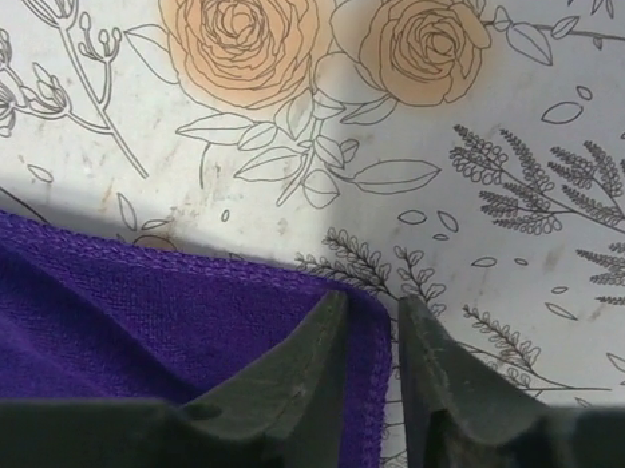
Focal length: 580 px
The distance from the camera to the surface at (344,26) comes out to 127 millimeters.
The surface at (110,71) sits 143 millimeters from the camera.
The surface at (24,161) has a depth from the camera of 157 millimeters.
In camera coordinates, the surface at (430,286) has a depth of 147 millimeters.
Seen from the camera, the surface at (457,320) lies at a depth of 149 millimeters.
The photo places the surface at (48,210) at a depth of 162 millimeters.
